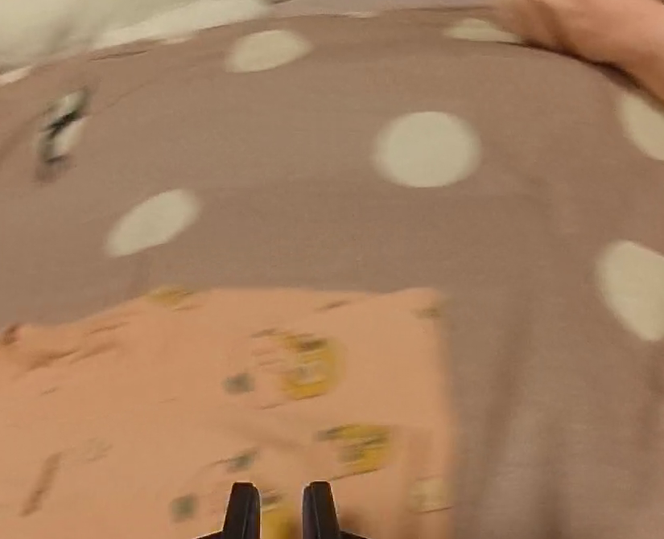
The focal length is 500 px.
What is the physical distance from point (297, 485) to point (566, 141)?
29.1 cm

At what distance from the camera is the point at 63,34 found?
497 mm

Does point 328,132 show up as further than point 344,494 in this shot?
Yes

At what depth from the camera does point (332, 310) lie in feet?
0.724

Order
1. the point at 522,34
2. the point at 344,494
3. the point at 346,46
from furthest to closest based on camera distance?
the point at 346,46, the point at 522,34, the point at 344,494

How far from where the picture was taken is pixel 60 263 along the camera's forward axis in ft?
1.083

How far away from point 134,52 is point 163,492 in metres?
0.441

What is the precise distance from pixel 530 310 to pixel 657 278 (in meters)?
0.080

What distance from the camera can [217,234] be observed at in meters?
0.312

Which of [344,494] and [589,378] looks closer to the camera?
[344,494]

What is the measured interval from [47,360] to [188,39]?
35.3 cm

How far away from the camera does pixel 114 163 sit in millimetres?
382

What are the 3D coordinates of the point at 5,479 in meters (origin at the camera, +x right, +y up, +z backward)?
(-0.152, -0.091, -0.178)

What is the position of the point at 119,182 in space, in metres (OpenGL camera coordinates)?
(-0.169, 0.077, -0.375)

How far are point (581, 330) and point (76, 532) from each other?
232 mm

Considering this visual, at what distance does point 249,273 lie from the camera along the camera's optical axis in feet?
0.910

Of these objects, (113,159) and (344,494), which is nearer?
(344,494)

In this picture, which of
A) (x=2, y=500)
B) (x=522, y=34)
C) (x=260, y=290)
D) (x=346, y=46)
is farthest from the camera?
(x=346, y=46)

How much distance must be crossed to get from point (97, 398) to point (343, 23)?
394 mm

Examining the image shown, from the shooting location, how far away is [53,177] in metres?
0.397

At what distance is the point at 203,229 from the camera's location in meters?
0.319

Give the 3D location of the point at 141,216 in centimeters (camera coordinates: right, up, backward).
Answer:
(-14.0, 4.3, -35.0)

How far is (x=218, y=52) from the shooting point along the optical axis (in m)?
0.415
